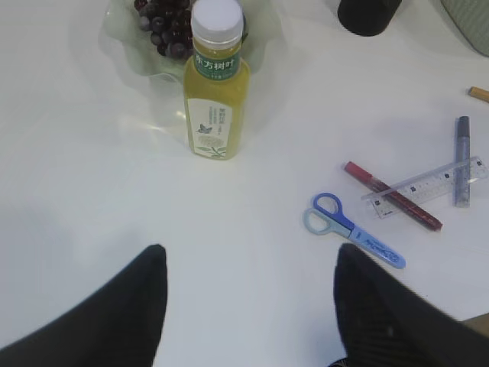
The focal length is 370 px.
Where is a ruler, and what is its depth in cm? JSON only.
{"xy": [433, 183], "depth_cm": 46.2}
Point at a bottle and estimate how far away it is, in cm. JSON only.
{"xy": [216, 76], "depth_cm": 32.6}
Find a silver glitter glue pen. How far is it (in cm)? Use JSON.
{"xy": [462, 149], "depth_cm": 48.5}
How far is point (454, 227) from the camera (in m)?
0.45
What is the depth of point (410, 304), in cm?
8.3
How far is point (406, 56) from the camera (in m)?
0.55
